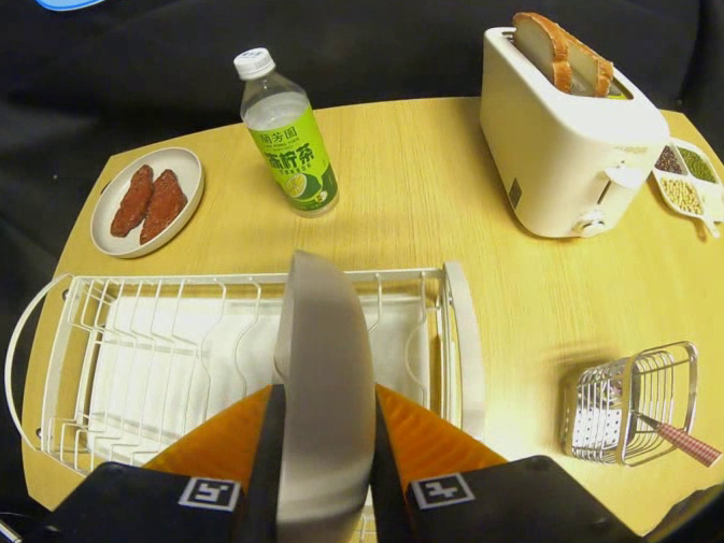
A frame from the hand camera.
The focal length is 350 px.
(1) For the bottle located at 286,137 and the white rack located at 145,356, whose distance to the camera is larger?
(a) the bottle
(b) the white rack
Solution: b
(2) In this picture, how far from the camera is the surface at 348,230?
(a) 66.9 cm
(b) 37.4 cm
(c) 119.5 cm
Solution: b
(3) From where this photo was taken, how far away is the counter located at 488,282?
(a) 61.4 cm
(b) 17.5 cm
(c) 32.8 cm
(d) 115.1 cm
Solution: c
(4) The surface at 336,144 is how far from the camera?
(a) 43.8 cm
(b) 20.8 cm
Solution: a
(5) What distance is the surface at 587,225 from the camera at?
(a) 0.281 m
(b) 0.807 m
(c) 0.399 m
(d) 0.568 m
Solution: a
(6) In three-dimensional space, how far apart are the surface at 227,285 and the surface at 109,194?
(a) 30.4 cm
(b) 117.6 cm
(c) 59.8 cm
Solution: a
